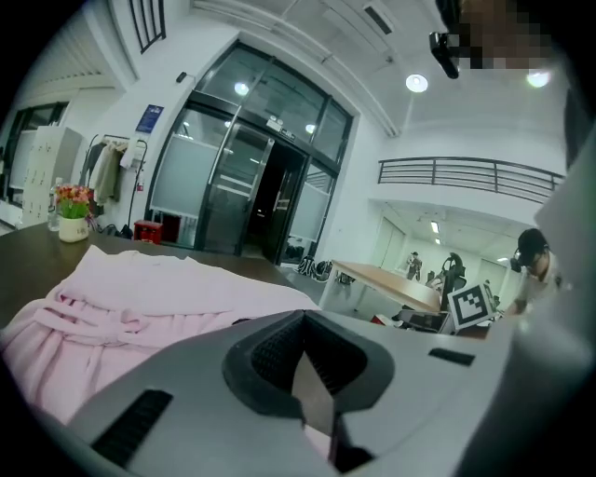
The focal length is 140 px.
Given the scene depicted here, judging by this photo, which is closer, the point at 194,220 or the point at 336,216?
the point at 194,220

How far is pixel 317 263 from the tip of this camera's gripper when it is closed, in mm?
3258

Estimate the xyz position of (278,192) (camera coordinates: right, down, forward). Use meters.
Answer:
(-0.486, -1.088, 3.118)

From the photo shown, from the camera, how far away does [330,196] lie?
10.974ft

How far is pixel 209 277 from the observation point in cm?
36.7

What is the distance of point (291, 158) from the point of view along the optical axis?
2.763m

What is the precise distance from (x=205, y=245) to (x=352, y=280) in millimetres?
3162

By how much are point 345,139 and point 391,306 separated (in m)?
4.141

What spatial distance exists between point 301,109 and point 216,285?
3.706 m

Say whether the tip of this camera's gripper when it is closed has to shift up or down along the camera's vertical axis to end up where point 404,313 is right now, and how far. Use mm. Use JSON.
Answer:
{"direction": "down", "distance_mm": 106}

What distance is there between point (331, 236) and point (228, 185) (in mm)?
2370

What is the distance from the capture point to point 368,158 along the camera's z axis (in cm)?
335.4

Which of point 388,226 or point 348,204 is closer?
point 348,204

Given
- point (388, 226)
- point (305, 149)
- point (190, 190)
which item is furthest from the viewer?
point (388, 226)

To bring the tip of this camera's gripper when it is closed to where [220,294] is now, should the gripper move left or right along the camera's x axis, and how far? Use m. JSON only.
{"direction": "left", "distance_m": 0.203}

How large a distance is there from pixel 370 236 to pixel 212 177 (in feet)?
14.173

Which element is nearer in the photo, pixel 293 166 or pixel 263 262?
pixel 263 262

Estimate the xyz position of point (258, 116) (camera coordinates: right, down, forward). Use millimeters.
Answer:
(-742, -2193, 1985)

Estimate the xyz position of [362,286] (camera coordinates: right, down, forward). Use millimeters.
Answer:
(1526, 1143, 3178)

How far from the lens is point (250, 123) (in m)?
1.986

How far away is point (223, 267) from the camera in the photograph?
19.25 inches

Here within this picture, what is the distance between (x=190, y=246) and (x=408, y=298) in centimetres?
293.0

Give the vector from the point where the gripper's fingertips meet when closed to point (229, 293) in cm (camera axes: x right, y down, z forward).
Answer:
(-18.8, 8.5, 21.4)

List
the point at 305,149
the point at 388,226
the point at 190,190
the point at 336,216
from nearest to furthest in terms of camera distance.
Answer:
the point at 190,190
the point at 305,149
the point at 336,216
the point at 388,226

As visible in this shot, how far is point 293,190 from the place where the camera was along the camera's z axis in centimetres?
279.9

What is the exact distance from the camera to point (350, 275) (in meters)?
1.193

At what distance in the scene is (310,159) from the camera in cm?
276.9
